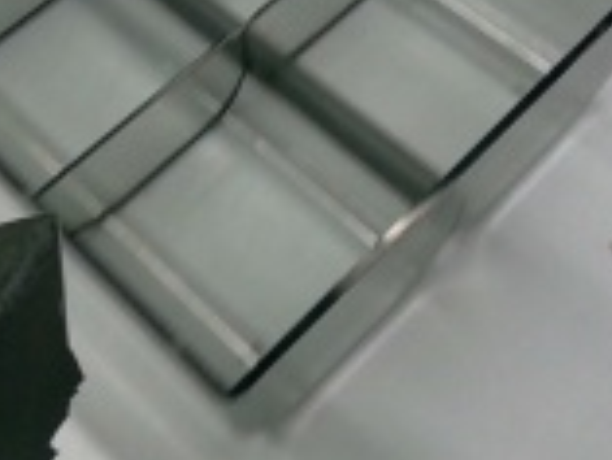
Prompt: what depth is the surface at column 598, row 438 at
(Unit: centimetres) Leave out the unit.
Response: 17.1

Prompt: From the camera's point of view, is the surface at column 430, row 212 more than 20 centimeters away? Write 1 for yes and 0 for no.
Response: 0

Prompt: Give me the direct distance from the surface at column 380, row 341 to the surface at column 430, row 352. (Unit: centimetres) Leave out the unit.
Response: 1.1

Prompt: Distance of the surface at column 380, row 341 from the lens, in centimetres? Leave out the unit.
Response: 17.9

